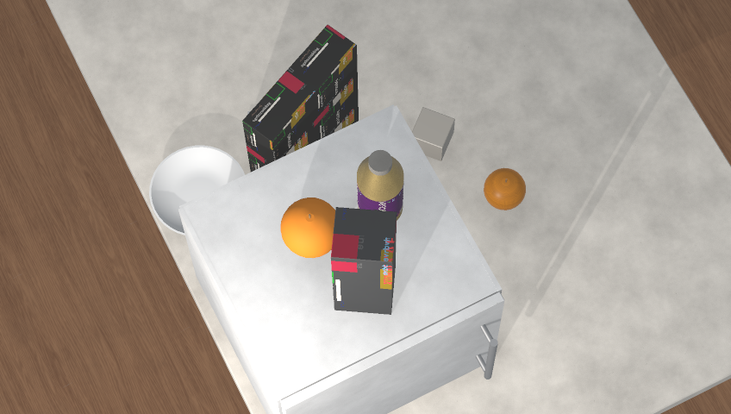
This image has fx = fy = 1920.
closest between the bottle at (380,183) and the cube at (434,133): The bottle.
depth to the box at (364,260): 2.32 m.
z offset the spot at (210,340) from the spot at (281,366): 1.22 m.
camera depth of the spot at (347,122): 2.82 m.
the bottle at (380,183) to the cube at (434,133) straight line: 0.42 m.
camera-to-spot at (513,12) distance: 2.97 m.
the spot at (513,12) → the box at (364,260) length: 0.78 m.
nearer to lens (the spot at (538,64) / the spot at (257,275)): The spot at (257,275).
